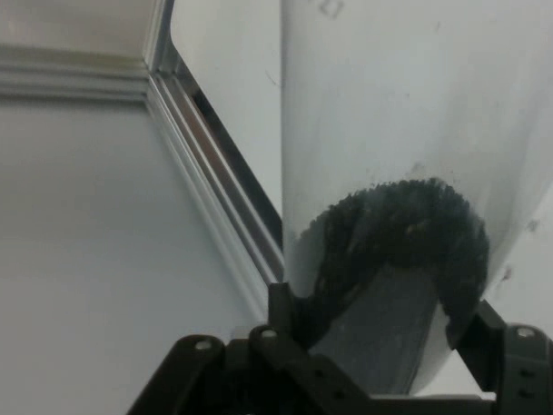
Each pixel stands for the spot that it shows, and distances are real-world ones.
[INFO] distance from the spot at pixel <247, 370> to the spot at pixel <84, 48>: 40.7 inches
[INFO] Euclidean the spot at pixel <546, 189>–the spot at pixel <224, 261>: 20.0 inches
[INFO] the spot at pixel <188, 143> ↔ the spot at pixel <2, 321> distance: 16.6 inches
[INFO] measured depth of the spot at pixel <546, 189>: 12.6 inches
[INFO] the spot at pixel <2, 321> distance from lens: 23.8 inches
